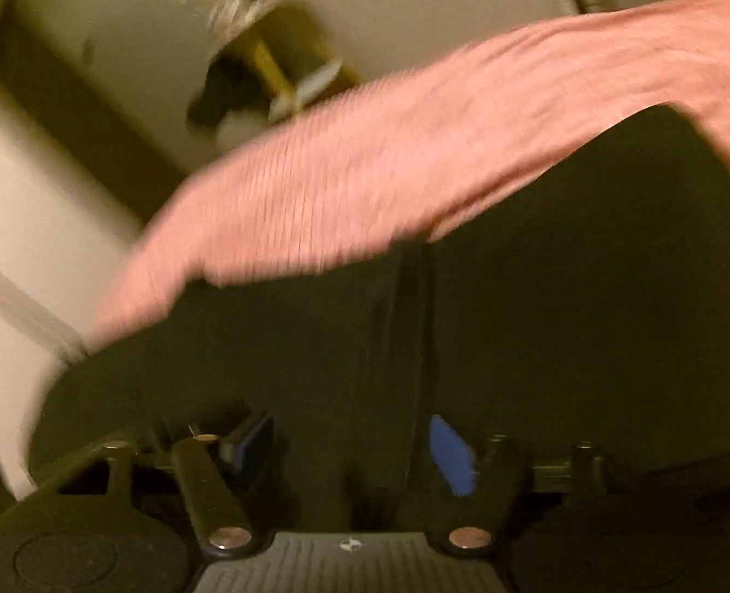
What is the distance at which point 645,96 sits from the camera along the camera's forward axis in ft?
0.778

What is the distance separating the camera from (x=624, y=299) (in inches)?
6.75

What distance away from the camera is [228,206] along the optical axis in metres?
0.538

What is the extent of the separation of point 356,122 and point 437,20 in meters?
1.423

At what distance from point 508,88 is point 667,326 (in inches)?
11.06

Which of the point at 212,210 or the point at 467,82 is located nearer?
the point at 467,82

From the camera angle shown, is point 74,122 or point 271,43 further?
point 74,122

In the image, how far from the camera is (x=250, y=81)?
1.645 m

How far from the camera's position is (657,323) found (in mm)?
155

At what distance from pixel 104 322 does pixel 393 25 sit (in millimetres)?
1637

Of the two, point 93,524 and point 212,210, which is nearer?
point 93,524

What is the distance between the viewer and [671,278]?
0.161 metres

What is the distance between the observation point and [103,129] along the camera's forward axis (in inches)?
86.10

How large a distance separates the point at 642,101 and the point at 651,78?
0.138ft

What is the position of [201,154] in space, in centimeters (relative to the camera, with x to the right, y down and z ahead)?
(-102.3, -91.2, 233.2)

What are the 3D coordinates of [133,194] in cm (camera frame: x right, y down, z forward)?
(-172.0, -79.5, 264.9)

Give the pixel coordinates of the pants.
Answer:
(405,348)

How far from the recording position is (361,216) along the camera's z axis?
34.3 centimetres
